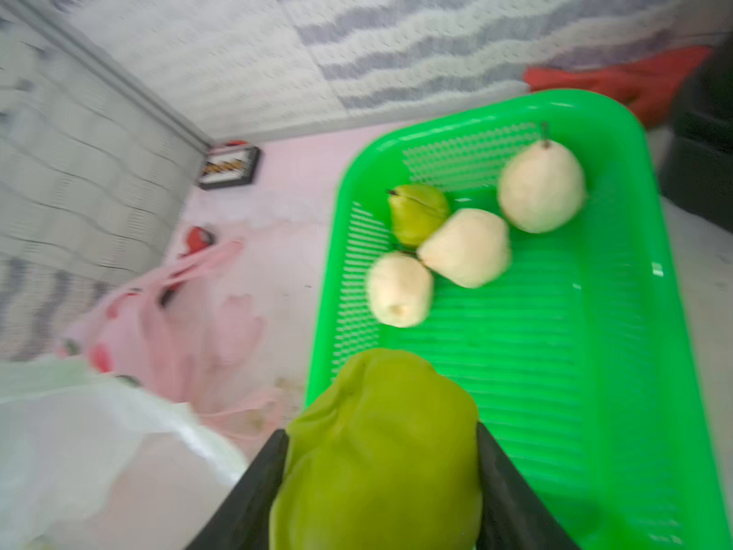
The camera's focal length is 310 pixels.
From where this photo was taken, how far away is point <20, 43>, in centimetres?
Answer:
46.8 cm
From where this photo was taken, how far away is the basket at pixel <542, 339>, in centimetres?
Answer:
29.0 cm
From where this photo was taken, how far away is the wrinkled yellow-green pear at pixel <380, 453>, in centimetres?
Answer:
7.6 cm
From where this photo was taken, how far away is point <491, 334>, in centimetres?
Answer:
31.1 cm
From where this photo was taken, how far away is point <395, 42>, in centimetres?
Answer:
38.7 cm
